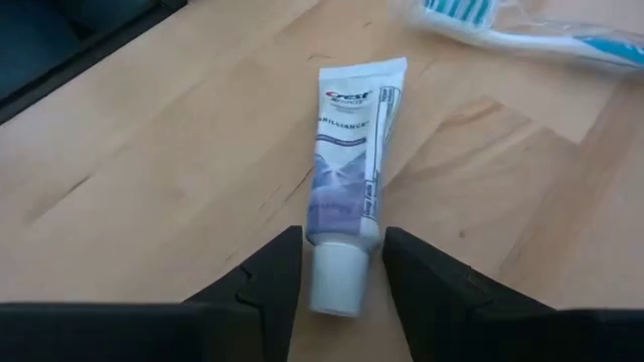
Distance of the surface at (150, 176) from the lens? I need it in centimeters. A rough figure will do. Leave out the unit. 13
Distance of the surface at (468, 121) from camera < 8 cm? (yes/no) no
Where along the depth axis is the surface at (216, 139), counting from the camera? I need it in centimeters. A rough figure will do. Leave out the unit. 13
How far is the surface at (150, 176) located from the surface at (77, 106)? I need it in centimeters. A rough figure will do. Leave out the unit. 6
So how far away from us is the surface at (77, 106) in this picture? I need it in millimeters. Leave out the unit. 146
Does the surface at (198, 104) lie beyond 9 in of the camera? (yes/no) no
